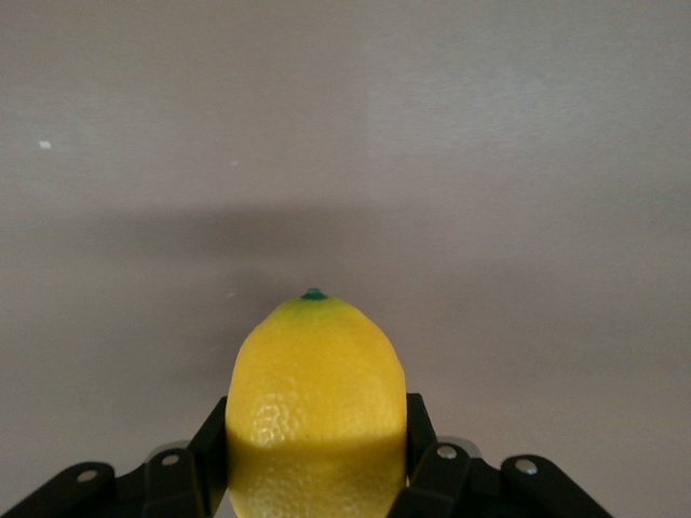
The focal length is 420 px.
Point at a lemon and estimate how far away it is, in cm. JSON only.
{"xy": [315, 409], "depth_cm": 11.2}
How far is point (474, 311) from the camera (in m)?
0.262
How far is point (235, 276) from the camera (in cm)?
26.5
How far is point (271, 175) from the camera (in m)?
0.250
